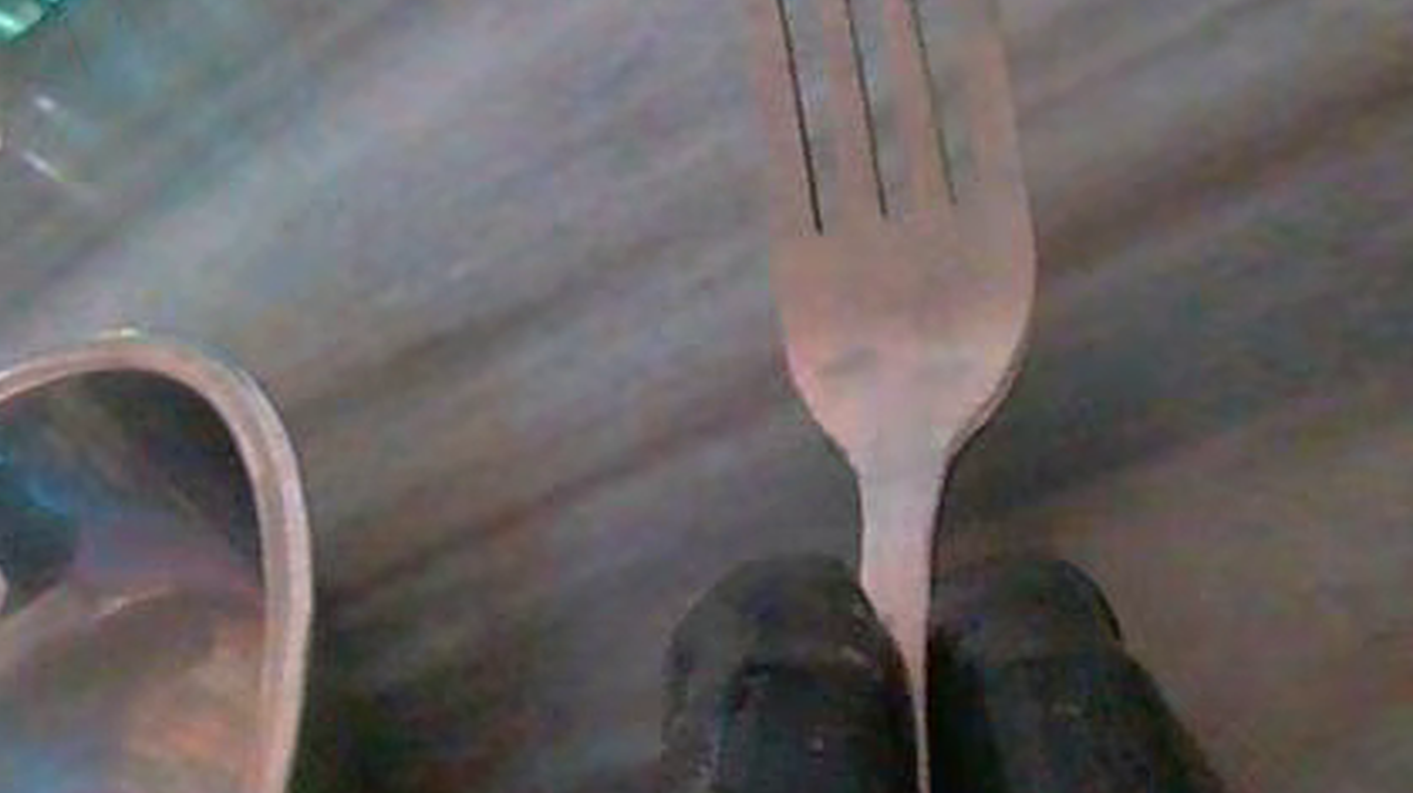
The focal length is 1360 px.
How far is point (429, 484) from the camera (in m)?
0.180
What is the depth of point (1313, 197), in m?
0.121
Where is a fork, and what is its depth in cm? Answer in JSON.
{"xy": [908, 281], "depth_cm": 11.9}
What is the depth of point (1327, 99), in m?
0.126
